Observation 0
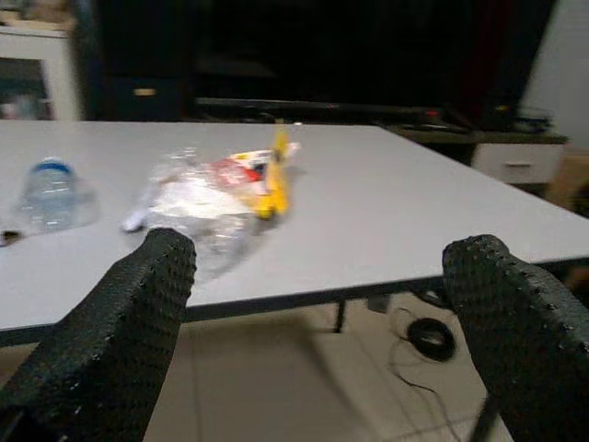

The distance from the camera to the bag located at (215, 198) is 0.366 metres.
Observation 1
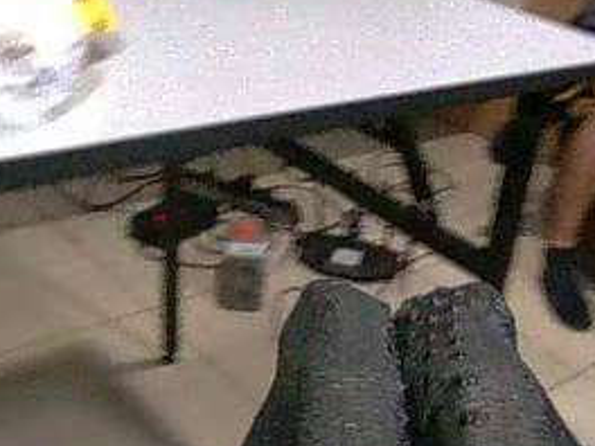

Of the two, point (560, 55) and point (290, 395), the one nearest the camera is point (290, 395).
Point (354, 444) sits 0.066 metres from the camera.
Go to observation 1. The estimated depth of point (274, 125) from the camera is 0.540 metres.
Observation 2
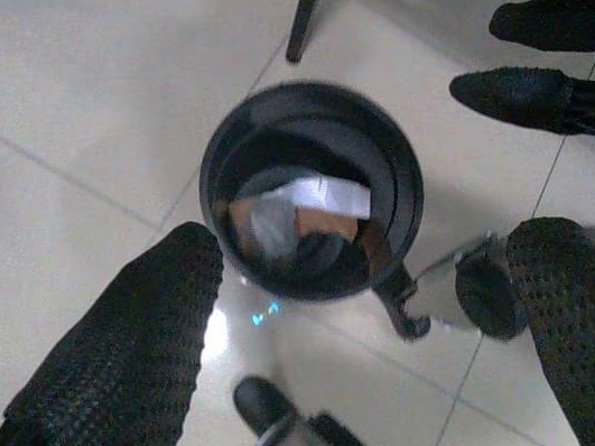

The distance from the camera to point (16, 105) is 0.684 metres.
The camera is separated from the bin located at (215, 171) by 0.521 metres.
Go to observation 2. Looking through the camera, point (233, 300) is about 0.679 metres away.
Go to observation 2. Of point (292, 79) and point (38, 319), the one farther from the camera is point (292, 79).
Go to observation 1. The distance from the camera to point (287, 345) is 0.081 metres.
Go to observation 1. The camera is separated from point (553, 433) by 0.070 metres.
